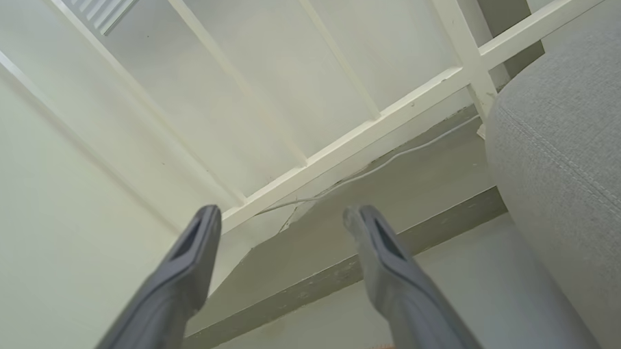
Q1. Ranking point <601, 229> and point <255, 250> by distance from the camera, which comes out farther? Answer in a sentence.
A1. Point <255, 250> is further.

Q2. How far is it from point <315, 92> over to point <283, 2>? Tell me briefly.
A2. 0.253 metres or so.

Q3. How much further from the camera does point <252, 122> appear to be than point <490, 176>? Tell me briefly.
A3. Around 0.322 metres deeper.

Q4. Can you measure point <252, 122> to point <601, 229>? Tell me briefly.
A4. Around 0.874 metres, point to point.

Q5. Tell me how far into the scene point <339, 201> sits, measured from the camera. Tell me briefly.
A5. Approximately 0.952 metres.

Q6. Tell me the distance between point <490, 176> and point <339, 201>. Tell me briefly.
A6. Somewhere around 0.384 metres.

